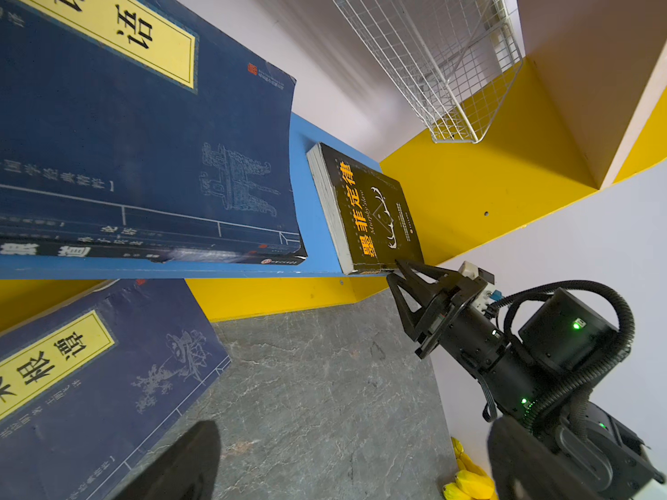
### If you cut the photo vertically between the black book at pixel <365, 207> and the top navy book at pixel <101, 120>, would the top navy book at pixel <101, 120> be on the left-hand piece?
yes

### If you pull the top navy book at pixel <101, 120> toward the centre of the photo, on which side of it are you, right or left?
right

